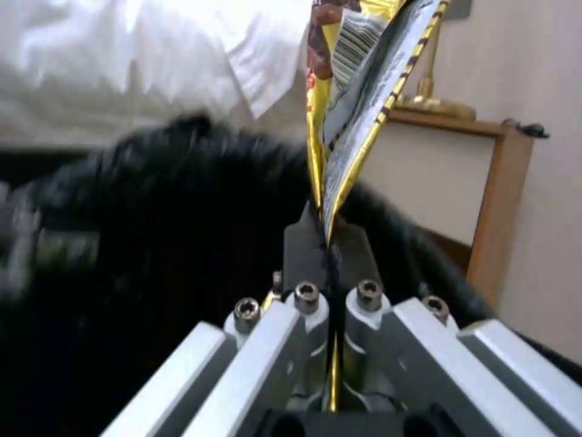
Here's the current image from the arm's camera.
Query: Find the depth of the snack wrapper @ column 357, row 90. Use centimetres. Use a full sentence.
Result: In camera coordinates, the snack wrapper @ column 357, row 90 has a depth of 13cm.
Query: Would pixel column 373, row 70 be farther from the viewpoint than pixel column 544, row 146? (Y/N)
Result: N
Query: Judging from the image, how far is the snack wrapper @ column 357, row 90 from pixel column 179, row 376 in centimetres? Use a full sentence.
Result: A straight line from the snack wrapper @ column 357, row 90 to pixel column 179, row 376 would be 11cm long.
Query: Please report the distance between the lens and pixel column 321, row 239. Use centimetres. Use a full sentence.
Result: The estimated depth of pixel column 321, row 239 from the camera is 12cm.
